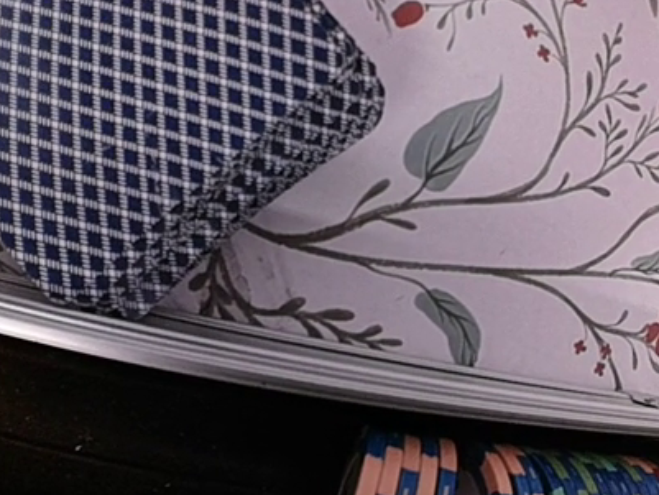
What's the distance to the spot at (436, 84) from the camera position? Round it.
Close to 0.12 meters.
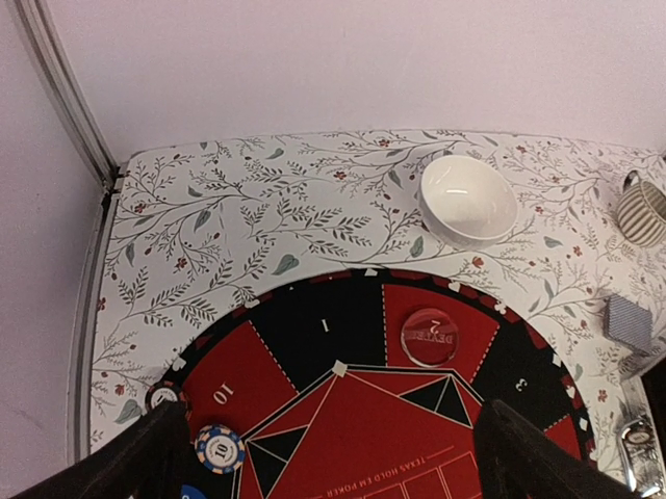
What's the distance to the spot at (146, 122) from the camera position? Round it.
Close to 0.42 meters.
